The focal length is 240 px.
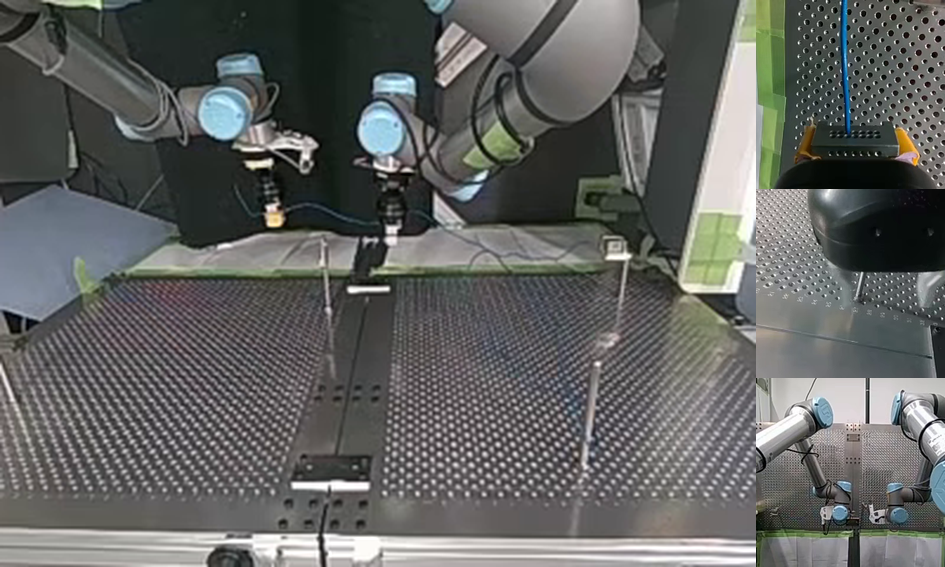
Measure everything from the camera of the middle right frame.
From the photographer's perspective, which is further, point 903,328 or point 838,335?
point 903,328

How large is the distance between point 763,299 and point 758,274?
55mm

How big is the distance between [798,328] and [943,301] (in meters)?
0.23

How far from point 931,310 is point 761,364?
246 millimetres

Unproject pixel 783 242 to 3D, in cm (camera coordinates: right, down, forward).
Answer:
(-11.6, -7.0, 43.0)

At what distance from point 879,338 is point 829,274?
0.14 metres

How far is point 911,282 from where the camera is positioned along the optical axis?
0.40m

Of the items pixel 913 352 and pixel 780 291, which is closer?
pixel 913 352

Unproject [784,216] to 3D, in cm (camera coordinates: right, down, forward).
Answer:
(-12.9, -13.3, 49.1)

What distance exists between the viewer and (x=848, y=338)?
30.7 centimetres

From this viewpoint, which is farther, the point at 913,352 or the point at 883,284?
the point at 883,284

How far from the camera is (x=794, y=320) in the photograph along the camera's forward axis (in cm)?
31.7

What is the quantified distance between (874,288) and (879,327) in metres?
0.07

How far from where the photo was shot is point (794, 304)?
1.102 ft

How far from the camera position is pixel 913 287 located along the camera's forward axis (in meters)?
0.40

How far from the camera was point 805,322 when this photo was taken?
31.7 centimetres

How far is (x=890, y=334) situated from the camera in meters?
0.32

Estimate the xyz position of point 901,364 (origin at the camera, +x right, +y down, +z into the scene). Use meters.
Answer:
(0.063, 0.100, 0.291)

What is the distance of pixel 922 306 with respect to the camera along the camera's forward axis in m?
0.35

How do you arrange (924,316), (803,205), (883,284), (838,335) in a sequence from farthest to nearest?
(803,205) > (883,284) > (924,316) > (838,335)

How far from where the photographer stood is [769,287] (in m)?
0.35

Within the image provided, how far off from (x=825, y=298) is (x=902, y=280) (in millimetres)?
138

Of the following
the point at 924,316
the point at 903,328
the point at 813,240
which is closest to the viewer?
the point at 903,328
